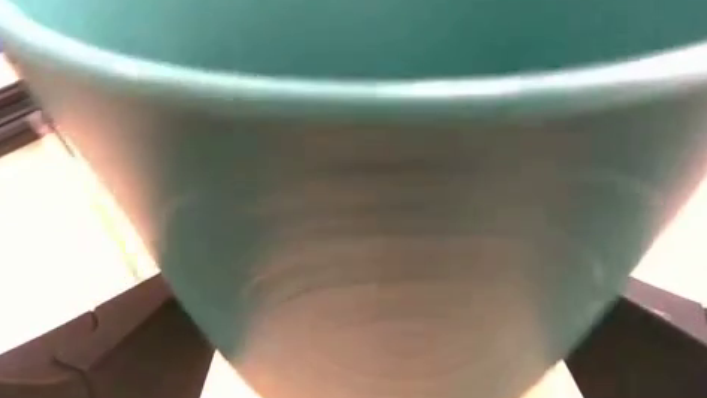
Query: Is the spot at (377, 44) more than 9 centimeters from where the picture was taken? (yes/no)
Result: yes
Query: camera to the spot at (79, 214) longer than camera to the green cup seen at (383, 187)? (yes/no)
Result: yes
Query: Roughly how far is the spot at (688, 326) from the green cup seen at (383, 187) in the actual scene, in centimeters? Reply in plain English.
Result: The estimated distance from the green cup seen at (383, 187) to the spot at (688, 326) is 5.7 centimeters.
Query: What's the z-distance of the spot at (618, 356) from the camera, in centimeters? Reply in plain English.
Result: From where the picture was taken, the spot at (618, 356) is about 8.4 centimeters away.
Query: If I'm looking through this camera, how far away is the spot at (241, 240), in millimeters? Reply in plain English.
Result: The spot at (241, 240) lies at roughly 54 millimeters from the camera.
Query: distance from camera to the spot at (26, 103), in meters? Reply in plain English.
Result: In camera coordinates, the spot at (26, 103) has a depth of 0.430 meters.
